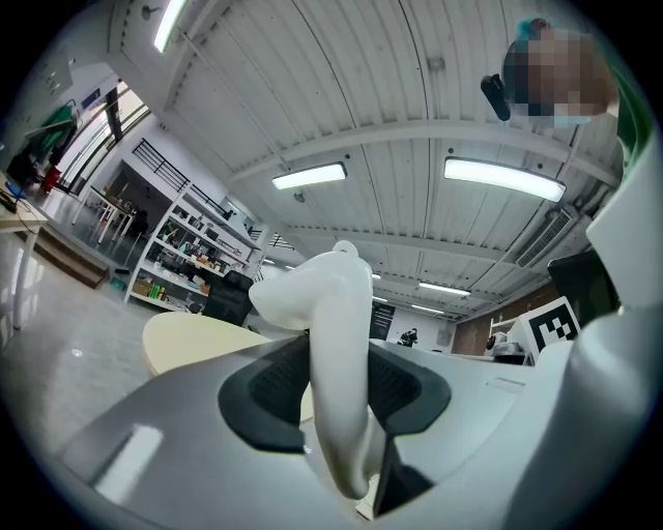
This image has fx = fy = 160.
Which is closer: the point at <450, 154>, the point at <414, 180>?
The point at <450, 154> is closer to the camera.

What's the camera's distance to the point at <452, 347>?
Estimated at 4.43m.

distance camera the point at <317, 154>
Close to 1.82m.

